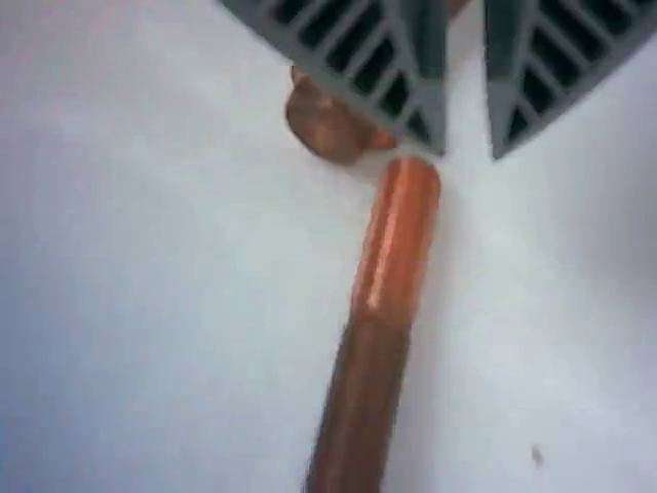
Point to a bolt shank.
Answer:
(385,288)

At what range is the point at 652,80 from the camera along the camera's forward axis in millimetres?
141
